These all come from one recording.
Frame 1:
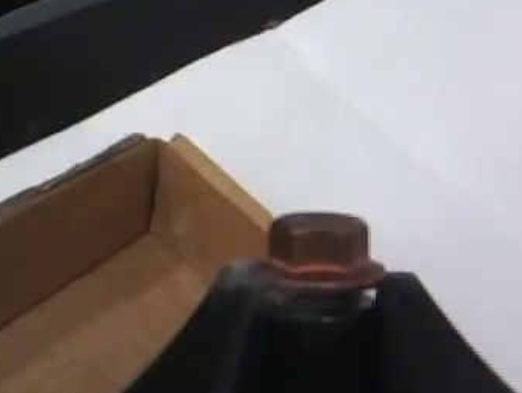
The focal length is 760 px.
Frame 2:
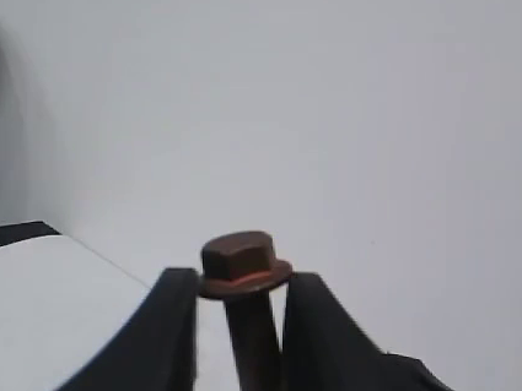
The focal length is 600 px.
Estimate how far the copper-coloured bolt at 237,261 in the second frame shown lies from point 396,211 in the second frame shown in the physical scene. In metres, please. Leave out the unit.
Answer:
0.518
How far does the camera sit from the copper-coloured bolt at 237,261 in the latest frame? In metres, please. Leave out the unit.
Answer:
0.115
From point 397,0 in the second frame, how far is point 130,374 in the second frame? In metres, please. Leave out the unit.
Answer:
0.567
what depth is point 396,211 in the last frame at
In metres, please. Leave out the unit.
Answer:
0.614
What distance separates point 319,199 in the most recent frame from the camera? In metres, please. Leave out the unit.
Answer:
0.647
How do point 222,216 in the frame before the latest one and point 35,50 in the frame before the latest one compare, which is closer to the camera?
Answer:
point 222,216 in the frame before the latest one
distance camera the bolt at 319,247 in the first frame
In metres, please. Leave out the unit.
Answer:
0.112
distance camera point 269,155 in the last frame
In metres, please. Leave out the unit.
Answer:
0.666
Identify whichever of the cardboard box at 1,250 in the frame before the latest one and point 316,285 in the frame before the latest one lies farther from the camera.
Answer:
cardboard box at 1,250 in the frame before the latest one
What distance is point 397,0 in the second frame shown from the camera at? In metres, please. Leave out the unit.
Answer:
0.584
